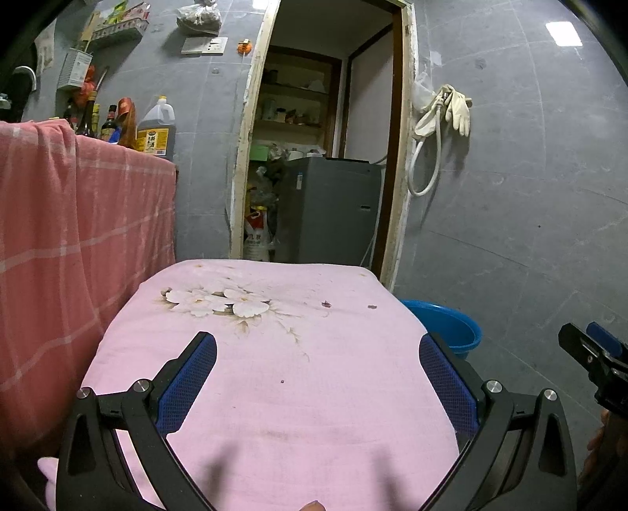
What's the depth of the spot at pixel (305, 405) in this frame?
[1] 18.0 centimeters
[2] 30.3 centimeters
[1]
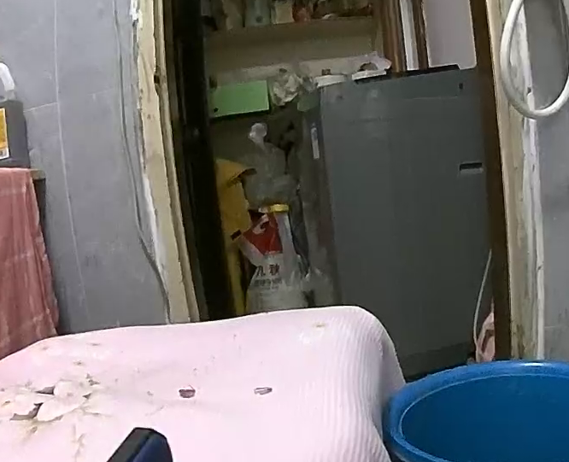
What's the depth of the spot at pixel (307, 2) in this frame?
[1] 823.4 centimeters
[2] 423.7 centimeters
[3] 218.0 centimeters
[3]
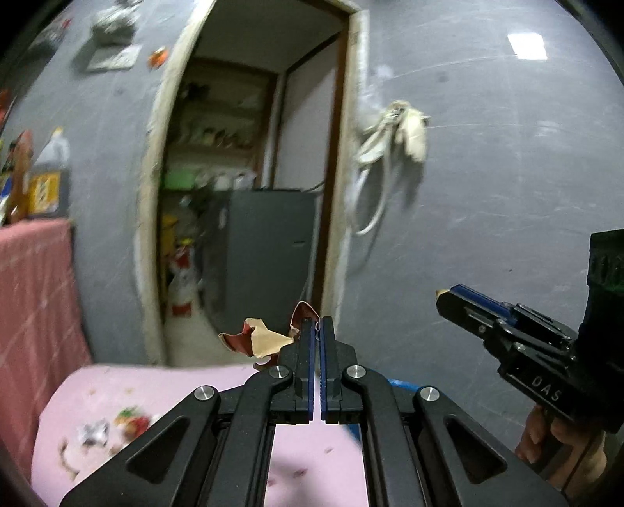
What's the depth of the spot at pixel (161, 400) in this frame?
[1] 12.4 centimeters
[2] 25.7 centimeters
[2]
